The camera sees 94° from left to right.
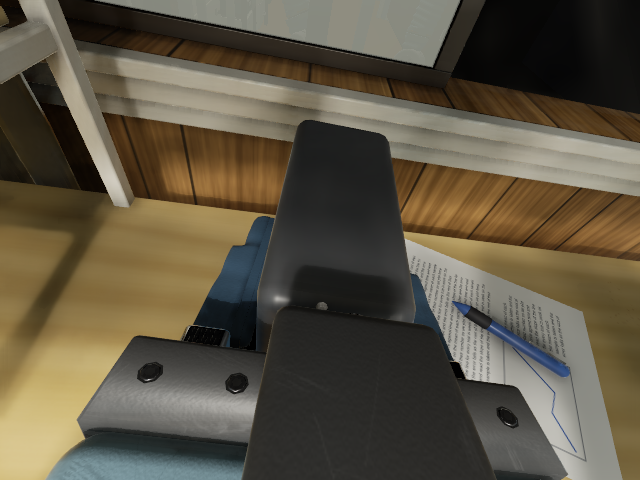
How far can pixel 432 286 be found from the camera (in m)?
0.395

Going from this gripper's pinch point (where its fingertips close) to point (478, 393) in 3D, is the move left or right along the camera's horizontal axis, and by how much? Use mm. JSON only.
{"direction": "right", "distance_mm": 37}

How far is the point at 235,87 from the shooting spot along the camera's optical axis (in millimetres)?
366

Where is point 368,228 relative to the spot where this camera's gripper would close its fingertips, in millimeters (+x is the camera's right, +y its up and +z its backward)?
(15, 9, 61)

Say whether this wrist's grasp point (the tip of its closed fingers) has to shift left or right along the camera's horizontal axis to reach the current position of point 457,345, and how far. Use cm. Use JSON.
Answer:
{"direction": "right", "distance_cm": 15.7}

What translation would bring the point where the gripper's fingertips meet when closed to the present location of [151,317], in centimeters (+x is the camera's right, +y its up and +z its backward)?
(-17.4, -7.5, -15.0)

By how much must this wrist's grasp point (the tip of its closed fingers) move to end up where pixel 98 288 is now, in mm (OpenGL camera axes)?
(-236, -47, -160)

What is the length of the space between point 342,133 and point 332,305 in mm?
86

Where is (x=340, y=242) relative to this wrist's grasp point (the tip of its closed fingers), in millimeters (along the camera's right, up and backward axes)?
(5, 4, 67)

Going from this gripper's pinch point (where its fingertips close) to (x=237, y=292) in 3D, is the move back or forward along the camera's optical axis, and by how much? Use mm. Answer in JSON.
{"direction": "back", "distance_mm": 59}

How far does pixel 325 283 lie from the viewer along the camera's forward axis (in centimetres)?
8.1

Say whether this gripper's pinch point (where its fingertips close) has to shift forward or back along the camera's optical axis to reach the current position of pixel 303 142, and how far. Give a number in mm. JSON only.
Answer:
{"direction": "back", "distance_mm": 33}

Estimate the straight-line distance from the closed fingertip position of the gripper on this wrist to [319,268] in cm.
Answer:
7.5

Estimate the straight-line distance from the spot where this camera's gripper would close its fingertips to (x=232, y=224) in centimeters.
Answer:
27.7

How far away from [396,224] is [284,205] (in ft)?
0.125

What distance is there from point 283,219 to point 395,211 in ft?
0.131

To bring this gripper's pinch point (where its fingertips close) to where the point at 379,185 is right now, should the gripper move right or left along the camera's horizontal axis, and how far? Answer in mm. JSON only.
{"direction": "right", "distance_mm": 21}

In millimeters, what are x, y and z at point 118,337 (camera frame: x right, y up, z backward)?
(-194, -94, -290)

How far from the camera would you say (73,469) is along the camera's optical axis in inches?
1.83

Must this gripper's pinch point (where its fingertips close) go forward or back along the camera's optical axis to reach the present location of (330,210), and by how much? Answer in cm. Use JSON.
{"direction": "back", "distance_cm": 5.8}
